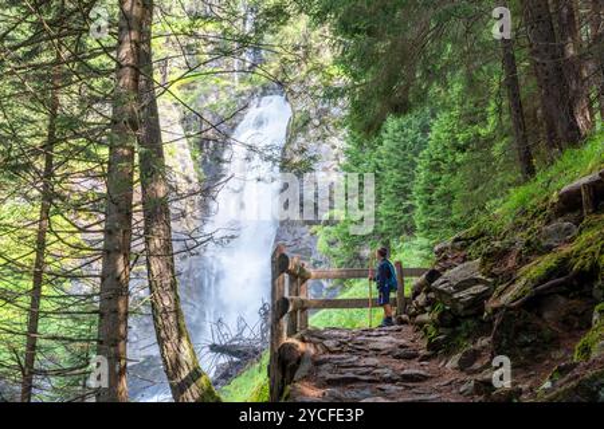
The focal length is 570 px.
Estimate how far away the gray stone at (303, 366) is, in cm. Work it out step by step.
Edges: (308, 351), (296, 381)
Physical size ~ 34.2 cm
Size in the image = sqrt((308 - 296)**2 + (381 - 351)**2) = 32 px
Distance from the camera = focal length * physical size / size in the image = 570 * 34.2 / 32 = 609.2 cm
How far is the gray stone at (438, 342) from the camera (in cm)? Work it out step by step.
Edges: (426, 346), (447, 340)
Physical size ~ 24.7 cm
Size in the image = sqrt((447 - 426)**2 + (346 - 340)**2) = 22 px
Distance from the camera = focal length * physical size / size in the image = 570 * 24.7 / 22 = 640.0 cm
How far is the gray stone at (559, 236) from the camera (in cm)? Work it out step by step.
Edges: (540, 242), (577, 226)
Physical size ~ 38.7 cm
Size in the image = sqrt((577 - 540)**2 + (242 - 226)**2) = 40 px
Distance from the camera = focal length * physical size / size in the image = 570 * 38.7 / 40 = 551.5 cm
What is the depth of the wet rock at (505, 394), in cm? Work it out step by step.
Edges: (489, 396), (522, 394)
Physical size ~ 23.4 cm
Size in the image = sqrt((522 - 489)**2 + (396 - 394)**2) = 33 px
Distance from the camera = focal length * physical size / size in the image = 570 * 23.4 / 33 = 404.2 cm
